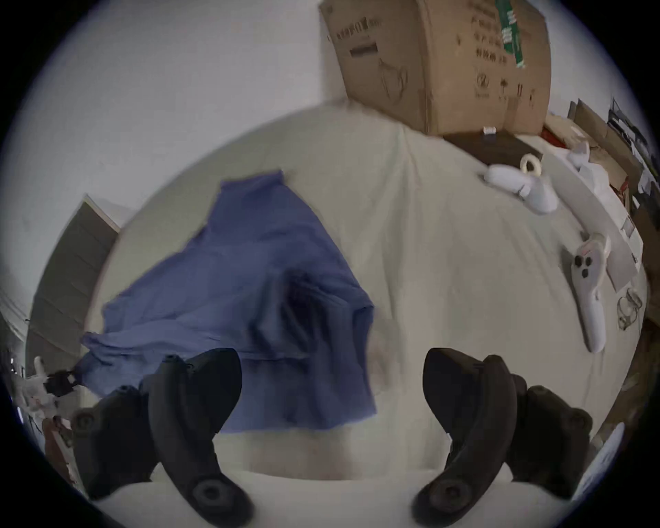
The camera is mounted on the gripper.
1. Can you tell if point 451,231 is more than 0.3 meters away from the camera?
No
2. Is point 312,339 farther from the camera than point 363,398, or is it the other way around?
Point 312,339
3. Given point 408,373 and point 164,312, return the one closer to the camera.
Point 408,373
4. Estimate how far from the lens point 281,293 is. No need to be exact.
0.19 meters
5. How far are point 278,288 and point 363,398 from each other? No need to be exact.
0.13 meters
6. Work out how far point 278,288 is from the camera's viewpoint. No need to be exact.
0.19 meters
